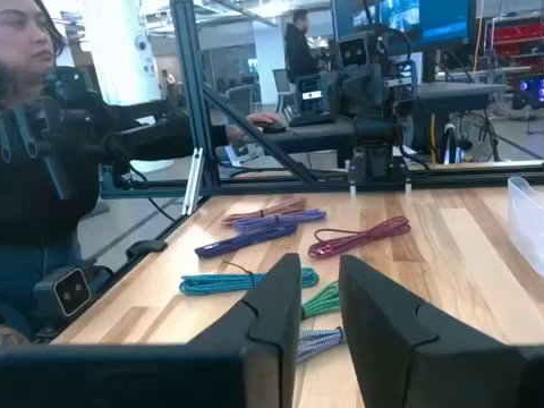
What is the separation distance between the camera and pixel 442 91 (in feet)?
3.514

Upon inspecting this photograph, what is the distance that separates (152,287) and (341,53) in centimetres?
43.9

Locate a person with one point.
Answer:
(1, 170)

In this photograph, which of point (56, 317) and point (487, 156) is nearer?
point (56, 317)

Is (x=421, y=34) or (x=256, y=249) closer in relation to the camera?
(x=256, y=249)

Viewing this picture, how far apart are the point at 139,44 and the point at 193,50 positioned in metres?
2.633

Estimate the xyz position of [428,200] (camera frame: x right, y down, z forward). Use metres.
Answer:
(0.281, -0.007, 0.653)

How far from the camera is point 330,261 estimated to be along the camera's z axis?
1.604 ft

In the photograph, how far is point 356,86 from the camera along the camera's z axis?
1.761ft

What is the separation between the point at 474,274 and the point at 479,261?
3.4 cm

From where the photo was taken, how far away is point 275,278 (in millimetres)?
89

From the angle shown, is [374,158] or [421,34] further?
[421,34]

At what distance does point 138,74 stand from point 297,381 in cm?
317.8

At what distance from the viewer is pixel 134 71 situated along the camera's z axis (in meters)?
3.020

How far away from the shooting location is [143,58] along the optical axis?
302.7cm

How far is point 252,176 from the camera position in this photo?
2.925 feet

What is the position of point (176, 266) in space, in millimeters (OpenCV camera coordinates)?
(-133, 88, 524)

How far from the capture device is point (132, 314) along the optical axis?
0.428 meters
